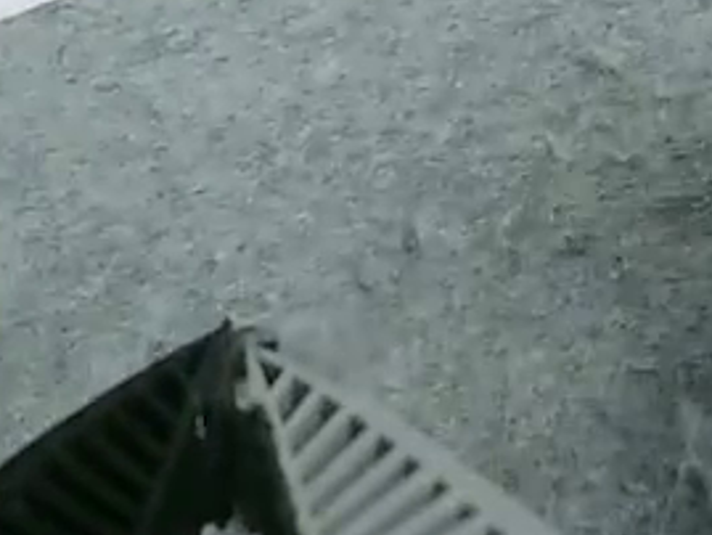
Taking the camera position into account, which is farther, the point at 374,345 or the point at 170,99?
the point at 170,99

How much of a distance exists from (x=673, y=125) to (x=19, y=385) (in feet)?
0.566

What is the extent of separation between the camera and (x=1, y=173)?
360 mm

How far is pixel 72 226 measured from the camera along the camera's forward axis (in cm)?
33.2

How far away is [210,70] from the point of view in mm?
373

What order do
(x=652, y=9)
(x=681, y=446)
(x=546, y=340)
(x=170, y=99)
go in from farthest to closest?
1. (x=170, y=99)
2. (x=652, y=9)
3. (x=546, y=340)
4. (x=681, y=446)

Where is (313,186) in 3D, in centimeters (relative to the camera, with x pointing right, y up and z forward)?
(-1.1, 2.1, 31.7)

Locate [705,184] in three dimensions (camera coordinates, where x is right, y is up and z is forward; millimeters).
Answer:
(81, 19, 280)

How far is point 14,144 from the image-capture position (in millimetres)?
371

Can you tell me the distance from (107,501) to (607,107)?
0.757ft

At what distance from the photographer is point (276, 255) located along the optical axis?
0.301 metres

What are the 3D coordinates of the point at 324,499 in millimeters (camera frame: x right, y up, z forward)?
(-3, -20, 104)

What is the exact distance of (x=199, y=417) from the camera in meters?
0.117

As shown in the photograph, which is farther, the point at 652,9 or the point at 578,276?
the point at 652,9

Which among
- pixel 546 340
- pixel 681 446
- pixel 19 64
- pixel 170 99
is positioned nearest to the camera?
pixel 681 446

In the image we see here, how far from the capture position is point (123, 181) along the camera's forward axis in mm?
342

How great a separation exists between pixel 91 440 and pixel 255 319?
17.6cm

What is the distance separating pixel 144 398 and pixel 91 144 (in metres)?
0.254

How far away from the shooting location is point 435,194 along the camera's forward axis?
301 millimetres

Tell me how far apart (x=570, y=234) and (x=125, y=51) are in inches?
7.22

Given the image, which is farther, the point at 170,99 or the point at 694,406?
the point at 170,99

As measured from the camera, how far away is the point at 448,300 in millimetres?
274

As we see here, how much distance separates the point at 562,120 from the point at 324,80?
0.077m
